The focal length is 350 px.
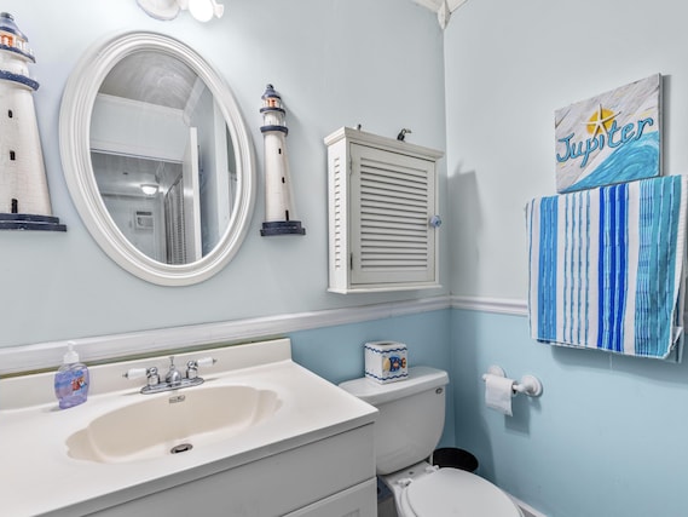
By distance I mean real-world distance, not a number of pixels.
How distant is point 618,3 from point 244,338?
1.62m

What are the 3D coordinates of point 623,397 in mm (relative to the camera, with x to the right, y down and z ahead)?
(908, 451, 1089)

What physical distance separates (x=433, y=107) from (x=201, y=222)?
118 centimetres

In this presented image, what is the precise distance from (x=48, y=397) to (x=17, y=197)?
493mm

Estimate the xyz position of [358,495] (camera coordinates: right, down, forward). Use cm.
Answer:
(3, 53, 78)

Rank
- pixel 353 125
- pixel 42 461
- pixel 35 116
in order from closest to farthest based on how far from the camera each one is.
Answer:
pixel 42 461
pixel 35 116
pixel 353 125

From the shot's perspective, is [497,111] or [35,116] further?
[497,111]

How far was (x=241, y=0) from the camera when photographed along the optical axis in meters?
1.16

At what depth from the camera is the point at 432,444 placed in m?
1.35

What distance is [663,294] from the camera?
0.94 meters

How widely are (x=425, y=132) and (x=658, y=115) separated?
0.84 m

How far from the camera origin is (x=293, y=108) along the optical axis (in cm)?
126

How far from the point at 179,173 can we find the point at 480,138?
1.22m

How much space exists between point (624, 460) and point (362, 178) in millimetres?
1280

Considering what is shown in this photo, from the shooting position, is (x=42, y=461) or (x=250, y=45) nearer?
(x=42, y=461)

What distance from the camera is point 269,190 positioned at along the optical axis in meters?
1.18

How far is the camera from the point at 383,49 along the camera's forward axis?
1.48 metres

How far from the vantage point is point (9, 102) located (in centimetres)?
85

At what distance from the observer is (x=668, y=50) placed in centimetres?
98

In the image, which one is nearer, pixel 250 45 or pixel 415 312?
pixel 250 45

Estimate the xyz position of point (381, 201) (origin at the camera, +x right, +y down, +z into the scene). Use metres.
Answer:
(0.14, -0.22, 1.32)

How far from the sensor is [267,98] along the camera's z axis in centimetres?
116

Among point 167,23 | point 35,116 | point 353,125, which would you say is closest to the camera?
point 35,116
